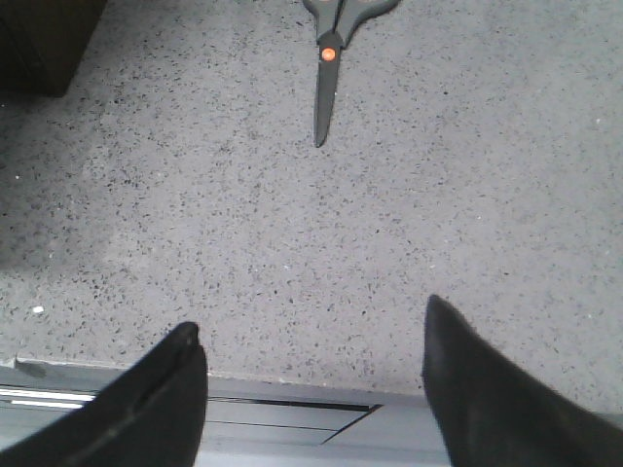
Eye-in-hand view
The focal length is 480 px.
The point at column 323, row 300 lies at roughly 10.7 inches from the camera.
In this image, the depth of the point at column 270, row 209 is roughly 11.7 inches.
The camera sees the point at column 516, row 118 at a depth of 13.8 inches.
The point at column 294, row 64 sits 14.1 inches from the camera.
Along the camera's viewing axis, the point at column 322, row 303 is 10.7 inches out.
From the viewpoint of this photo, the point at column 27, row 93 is 12.6 inches away.
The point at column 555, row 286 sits 11.4 inches from the camera.
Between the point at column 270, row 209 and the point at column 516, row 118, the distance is 7.7 inches.
